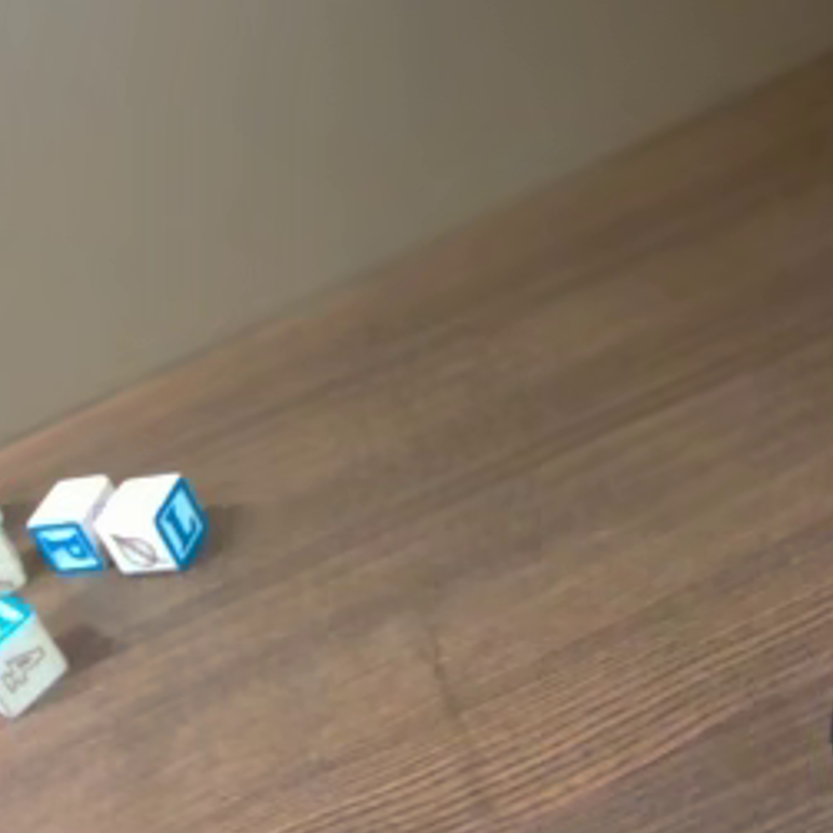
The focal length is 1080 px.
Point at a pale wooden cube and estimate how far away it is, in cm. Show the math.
Position in the image: (154, 526)
Opposite edges: (97, 524), (204, 524)
Size in pixels = 204 − 97 = 107 px
True size ≈ 4.5 cm
Distance = focal length × true size / size in pixels = 1080 × 4.5 / 107 = 45.4 cm
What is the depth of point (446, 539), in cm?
40.9
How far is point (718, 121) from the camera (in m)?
0.655
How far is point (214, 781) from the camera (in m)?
0.349
